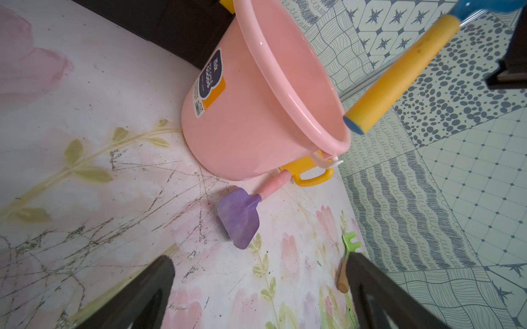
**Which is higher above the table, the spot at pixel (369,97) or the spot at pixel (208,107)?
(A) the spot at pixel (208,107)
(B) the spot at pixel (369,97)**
(B) the spot at pixel (369,97)

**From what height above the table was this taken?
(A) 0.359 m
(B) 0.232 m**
(B) 0.232 m

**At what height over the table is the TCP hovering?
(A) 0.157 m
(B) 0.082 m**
(A) 0.157 m

